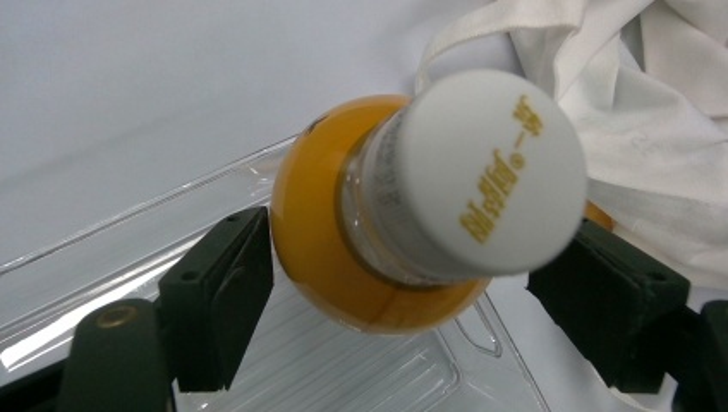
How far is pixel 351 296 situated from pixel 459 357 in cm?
16.8

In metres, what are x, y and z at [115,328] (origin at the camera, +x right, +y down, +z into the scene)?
(-0.040, 0.020, 0.059)

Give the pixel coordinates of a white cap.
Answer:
(488, 175)

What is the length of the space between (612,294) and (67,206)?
233mm

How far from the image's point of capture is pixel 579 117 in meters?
0.24

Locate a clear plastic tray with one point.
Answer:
[378, 368]

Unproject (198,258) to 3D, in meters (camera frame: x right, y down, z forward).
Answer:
(-0.033, 0.010, 0.073)

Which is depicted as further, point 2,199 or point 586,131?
point 586,131

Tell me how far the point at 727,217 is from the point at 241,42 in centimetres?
28.0

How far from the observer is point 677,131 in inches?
8.24

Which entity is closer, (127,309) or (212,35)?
(127,309)

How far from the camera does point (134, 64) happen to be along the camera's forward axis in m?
0.21

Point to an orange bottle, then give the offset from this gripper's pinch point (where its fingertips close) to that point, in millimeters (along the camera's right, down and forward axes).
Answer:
(320, 224), offset (-19, -4, -36)

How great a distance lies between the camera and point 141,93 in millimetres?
205

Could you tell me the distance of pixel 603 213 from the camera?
0.22 metres

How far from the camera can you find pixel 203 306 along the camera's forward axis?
65mm

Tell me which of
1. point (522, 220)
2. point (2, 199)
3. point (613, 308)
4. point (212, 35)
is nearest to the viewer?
point (522, 220)

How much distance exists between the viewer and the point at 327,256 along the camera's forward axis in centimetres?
7.7

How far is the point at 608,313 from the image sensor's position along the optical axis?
0.238 ft
